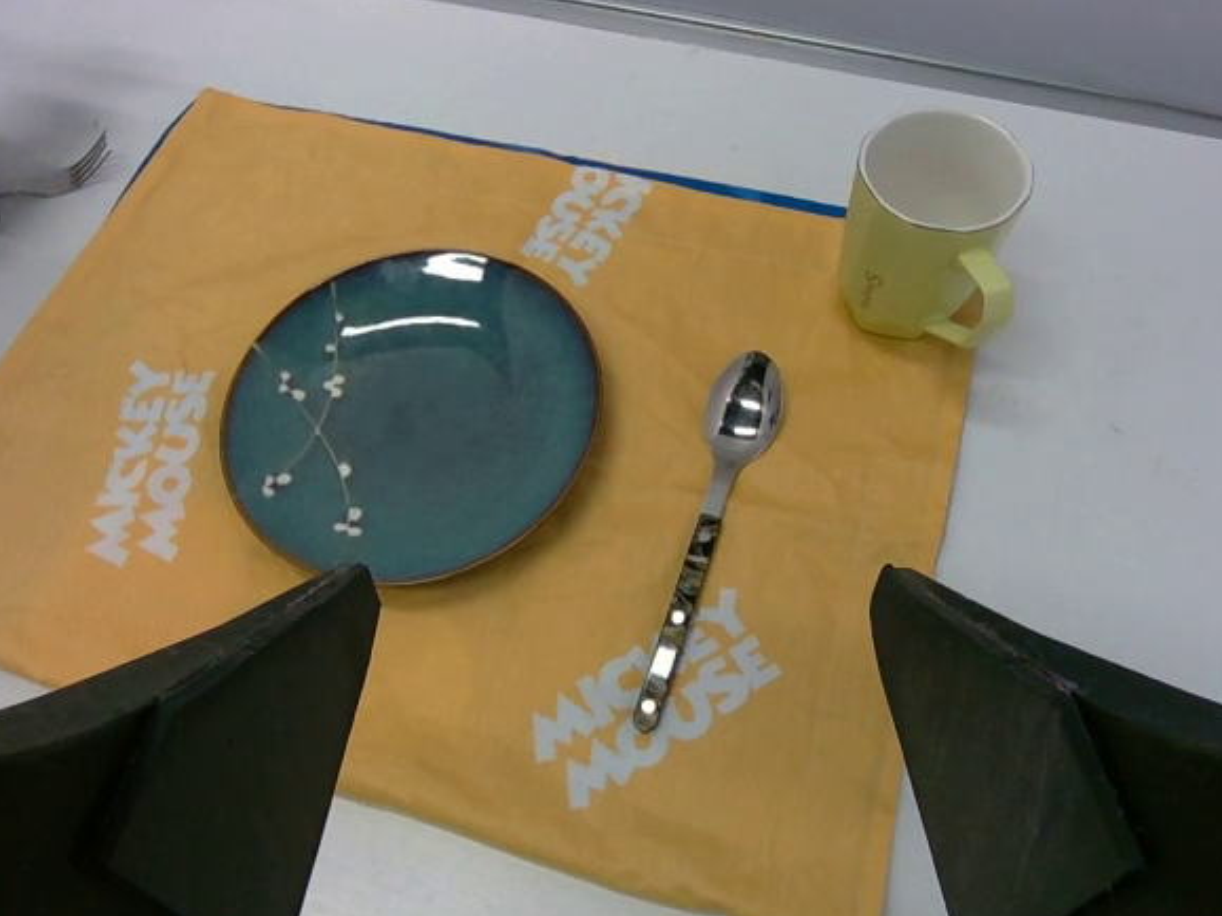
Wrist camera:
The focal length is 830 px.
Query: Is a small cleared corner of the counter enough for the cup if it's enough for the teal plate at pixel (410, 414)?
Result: yes
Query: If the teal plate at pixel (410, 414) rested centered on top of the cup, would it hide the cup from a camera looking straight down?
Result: yes
